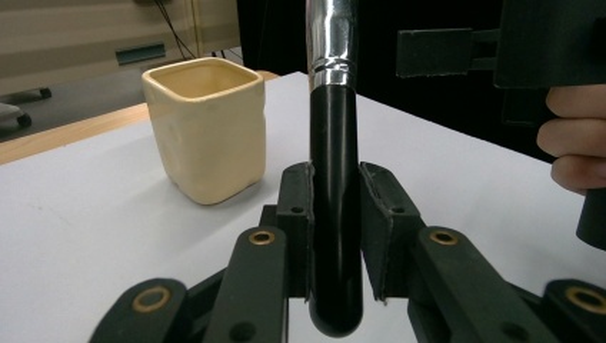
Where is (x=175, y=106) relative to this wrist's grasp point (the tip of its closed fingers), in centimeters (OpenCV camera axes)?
(-10.4, -5.5, 11.4)

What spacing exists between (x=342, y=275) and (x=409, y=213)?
2.7 centimetres

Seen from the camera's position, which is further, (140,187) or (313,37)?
(140,187)

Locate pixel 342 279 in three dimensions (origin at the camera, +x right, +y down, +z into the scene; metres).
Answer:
(0.010, 0.029, 0.083)

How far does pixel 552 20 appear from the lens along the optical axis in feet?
0.235

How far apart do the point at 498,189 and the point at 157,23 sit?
1.471m

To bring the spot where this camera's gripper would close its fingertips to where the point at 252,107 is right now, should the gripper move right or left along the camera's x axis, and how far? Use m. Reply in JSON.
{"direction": "left", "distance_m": 0.053}

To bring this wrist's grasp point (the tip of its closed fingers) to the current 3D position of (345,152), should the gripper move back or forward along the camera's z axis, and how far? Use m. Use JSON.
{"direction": "back", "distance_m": 0.024}

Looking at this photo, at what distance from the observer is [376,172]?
0.302 feet

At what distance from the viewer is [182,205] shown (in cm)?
29.3

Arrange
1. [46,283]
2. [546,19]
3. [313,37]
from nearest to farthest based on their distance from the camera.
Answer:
[546,19] → [313,37] → [46,283]

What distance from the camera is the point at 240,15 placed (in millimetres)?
1372

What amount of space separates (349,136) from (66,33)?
146.9cm

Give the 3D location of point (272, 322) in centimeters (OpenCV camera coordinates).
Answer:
(-0.5, 2.2, 4.6)

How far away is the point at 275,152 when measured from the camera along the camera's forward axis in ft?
1.228

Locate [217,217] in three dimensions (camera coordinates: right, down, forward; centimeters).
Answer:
(-7.8, 4.2, 28.3)

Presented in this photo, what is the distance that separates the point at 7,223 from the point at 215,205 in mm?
171

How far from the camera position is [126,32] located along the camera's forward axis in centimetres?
127.5

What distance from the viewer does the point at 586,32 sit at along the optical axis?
0.239 feet

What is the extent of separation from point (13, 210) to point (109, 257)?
116 mm

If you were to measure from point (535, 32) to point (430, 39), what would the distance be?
0.099 m

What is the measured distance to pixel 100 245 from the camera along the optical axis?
0.250 metres

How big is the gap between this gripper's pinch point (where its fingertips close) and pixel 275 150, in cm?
27.0

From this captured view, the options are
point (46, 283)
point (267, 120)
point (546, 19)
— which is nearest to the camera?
point (546, 19)

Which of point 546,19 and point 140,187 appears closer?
point 546,19

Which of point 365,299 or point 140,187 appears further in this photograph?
point 140,187

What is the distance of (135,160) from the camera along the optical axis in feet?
1.127
